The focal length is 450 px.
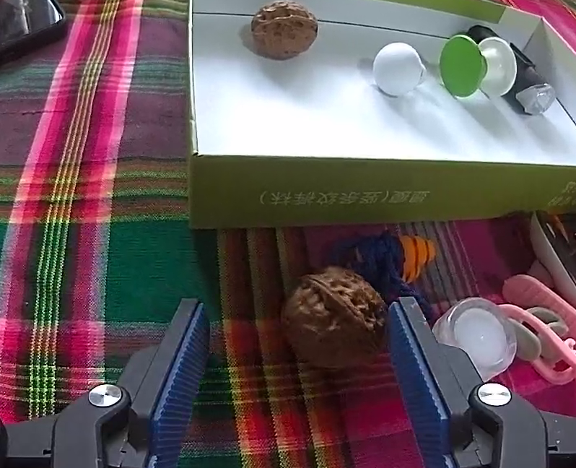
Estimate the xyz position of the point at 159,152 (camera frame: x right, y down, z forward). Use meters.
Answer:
(-0.049, -0.031, 0.164)

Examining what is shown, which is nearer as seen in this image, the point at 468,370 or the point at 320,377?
the point at 468,370

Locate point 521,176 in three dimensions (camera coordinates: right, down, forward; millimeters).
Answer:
(89, -20, 151)

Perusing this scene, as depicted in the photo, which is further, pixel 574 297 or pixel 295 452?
pixel 574 297

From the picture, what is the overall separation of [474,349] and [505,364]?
0.012m

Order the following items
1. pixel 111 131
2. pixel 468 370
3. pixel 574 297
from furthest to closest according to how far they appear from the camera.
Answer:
pixel 111 131 → pixel 574 297 → pixel 468 370

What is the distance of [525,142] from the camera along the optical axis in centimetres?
21.5

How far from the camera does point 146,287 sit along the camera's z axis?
0.136m

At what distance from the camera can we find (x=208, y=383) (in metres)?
0.123

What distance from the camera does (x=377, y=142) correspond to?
190 mm

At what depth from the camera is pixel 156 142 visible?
16.7 cm

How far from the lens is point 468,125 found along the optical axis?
0.694 feet

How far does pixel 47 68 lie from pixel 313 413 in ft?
0.619

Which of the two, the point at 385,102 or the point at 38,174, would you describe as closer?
the point at 38,174

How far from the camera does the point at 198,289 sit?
0.139 m

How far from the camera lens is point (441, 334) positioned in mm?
128

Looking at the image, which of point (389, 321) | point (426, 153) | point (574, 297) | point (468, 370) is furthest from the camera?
point (426, 153)

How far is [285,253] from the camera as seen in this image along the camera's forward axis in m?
0.152

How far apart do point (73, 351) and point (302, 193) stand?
8.7 centimetres

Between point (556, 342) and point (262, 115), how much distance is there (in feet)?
0.483

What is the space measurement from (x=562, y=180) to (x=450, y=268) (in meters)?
0.063

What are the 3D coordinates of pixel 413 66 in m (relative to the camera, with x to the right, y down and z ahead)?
(0.060, -0.079, 0.195)

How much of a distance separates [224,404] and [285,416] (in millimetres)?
18
